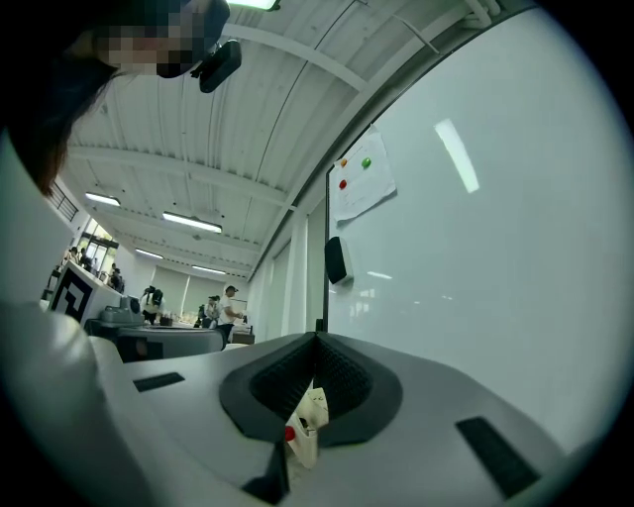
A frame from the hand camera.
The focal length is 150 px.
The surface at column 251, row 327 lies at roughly 133.3 in from the camera.
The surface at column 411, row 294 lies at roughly 7.7 in from the camera.
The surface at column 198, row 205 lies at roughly 88.3 in from the camera.
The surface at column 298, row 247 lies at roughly 75.2 in from the camera.
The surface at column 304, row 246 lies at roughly 76.6 in from the camera.
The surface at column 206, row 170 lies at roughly 62.3 in from the camera.
